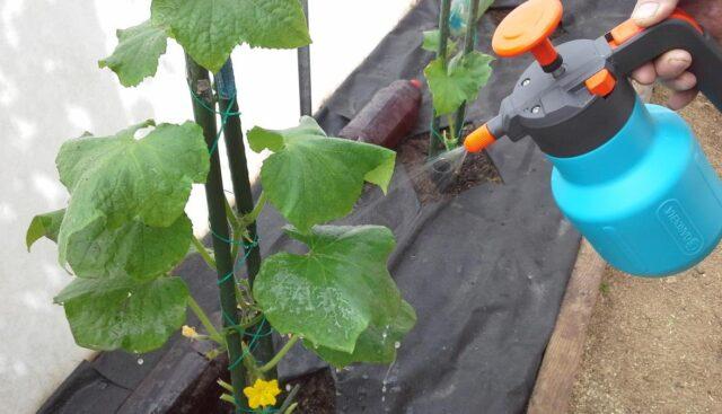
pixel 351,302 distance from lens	1.17m.
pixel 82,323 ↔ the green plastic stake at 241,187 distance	0.25m.
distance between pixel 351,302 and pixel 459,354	0.76m.
